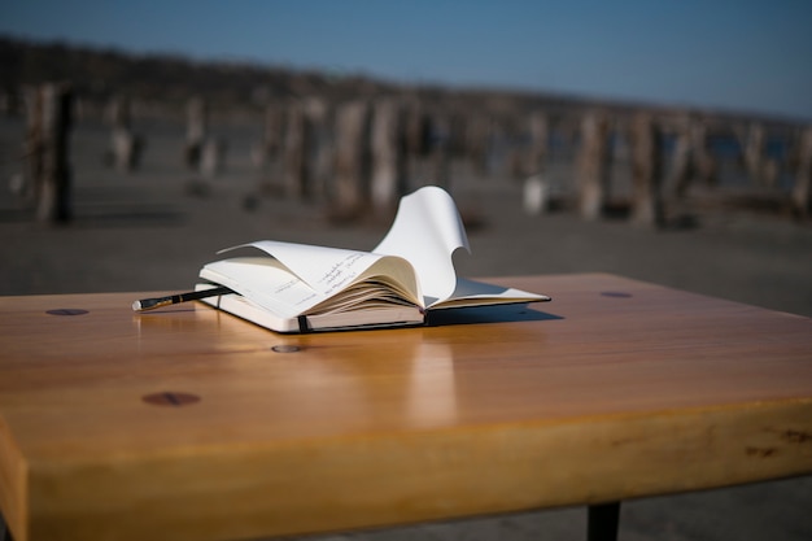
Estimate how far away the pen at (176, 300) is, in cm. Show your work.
Edges: (132, 307), (232, 290)
Physical span across the line of sight ≈ 21.0 cm
Span in pixels = sqrt((232 - 132)^2 + (307 - 290)^2) = 101 px
Focal length ≈ 960 px
Depth = focal length * physical span / span in pixels = 960 * 21.0 / 101 = 199.6 cm
